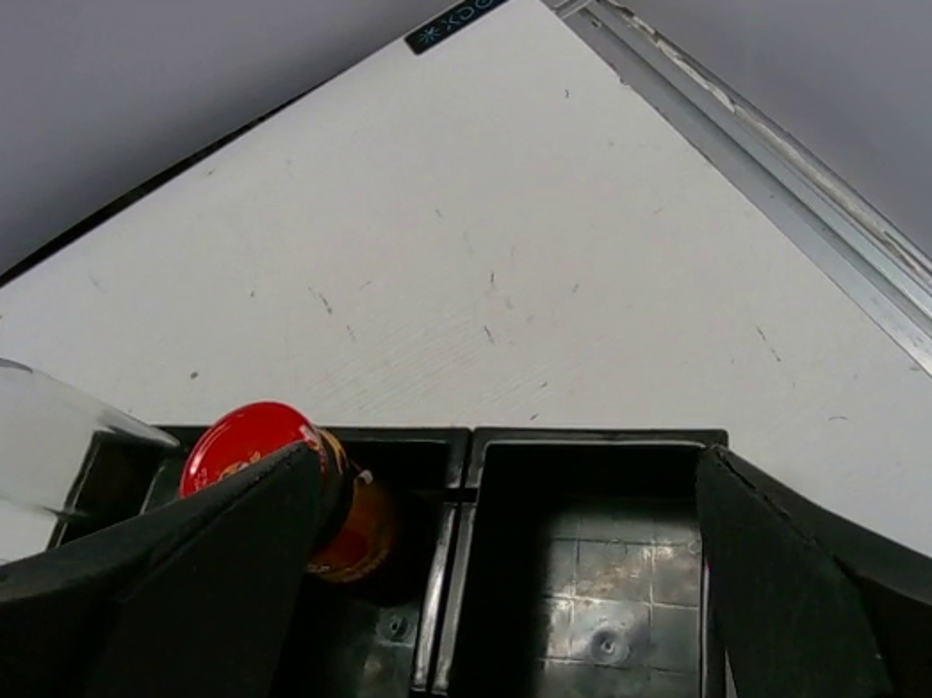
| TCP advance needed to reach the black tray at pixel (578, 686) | 2.2 cm |
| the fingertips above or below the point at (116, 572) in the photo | above |
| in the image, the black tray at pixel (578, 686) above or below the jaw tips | below |
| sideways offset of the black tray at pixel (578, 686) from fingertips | 2.7 cm to the right |
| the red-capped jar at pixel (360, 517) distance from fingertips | 19.6 cm |
